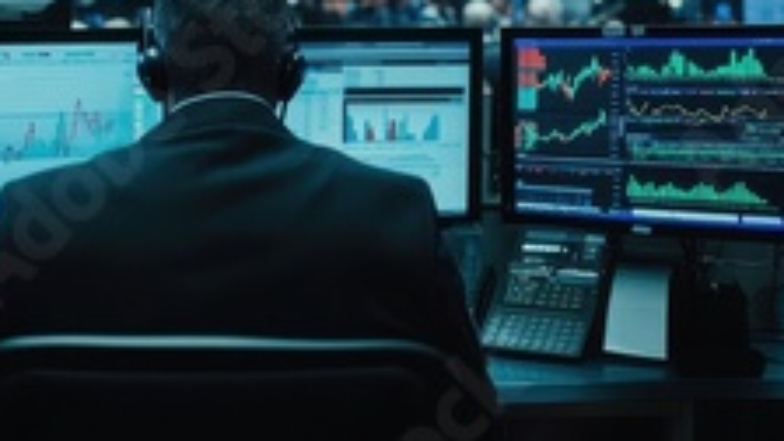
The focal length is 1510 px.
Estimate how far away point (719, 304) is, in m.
2.439
